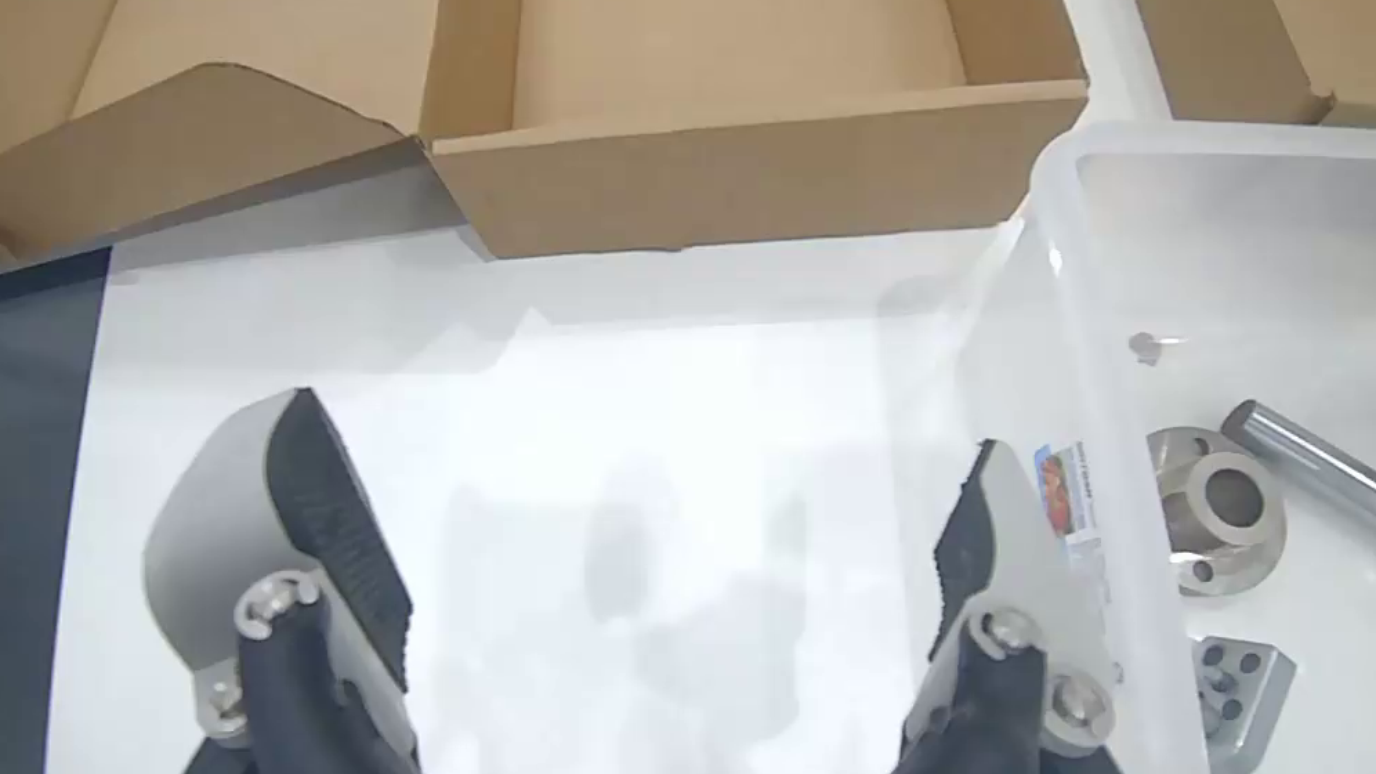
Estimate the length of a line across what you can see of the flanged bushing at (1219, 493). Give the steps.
True size ~ 5.4 cm
Endpoints: (1206, 428), (1240, 592)
Size in pixels = sqrt((1240 - 1206)**2 + (592 - 428)**2) = 167 px
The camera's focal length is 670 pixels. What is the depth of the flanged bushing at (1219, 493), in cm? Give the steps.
Distance = focal length * true size / size in pixels = 670 * 5.4 / 167 = 21.7 cm
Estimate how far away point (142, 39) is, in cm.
29.7
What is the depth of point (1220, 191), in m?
0.174
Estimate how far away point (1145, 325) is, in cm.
23.7
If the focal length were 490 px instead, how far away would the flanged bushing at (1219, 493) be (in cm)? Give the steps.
Distance = focal length * true size / size in pixels = 490 * 5.4 / 167 = 15.8 cm
